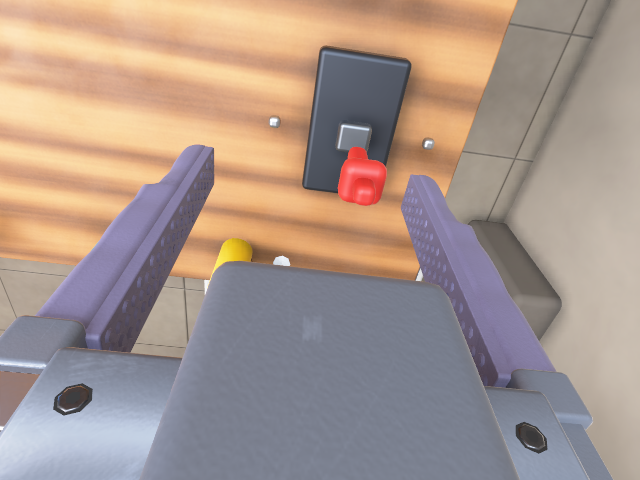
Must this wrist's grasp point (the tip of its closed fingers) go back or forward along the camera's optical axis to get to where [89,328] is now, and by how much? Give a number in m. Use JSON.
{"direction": "back", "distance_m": 0.089}

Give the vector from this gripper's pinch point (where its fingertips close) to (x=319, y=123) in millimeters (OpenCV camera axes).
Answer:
(3, -54, 103)

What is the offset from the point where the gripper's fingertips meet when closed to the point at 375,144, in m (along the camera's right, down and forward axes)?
(0.043, -0.041, 0.111)

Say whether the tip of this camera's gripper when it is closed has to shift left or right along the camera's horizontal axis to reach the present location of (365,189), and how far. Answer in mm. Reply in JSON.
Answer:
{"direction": "right", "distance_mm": 26}

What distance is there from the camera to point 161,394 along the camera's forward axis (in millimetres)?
57

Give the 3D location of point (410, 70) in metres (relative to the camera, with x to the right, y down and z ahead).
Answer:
(0.058, -0.108, 0.252)

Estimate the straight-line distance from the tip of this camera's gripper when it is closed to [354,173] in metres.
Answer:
0.04

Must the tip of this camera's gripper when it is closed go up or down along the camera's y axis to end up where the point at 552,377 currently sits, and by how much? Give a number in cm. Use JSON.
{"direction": "down", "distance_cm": 5.5}

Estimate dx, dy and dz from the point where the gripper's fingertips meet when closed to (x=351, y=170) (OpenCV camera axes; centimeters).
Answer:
(1.9, -0.9, 3.3)

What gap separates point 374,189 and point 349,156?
0.04 metres

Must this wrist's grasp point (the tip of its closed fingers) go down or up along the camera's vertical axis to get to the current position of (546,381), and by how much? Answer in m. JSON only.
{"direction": "down", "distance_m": 0.055}

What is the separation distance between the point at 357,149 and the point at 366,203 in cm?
5.1

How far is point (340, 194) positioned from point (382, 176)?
0.02m

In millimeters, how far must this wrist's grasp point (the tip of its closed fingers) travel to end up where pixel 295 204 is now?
164

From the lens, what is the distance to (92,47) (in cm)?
26.2

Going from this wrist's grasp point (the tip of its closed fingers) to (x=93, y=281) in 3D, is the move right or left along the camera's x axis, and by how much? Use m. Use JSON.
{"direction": "left", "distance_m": 0.047}

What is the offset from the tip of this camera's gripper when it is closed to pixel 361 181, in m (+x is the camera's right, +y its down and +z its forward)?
(0.024, -0.003, 0.030)

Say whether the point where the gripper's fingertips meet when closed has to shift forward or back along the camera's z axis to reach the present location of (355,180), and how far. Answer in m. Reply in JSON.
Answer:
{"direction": "forward", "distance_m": 0.034}

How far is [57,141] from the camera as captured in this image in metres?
0.30

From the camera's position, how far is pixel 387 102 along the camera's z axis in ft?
0.86
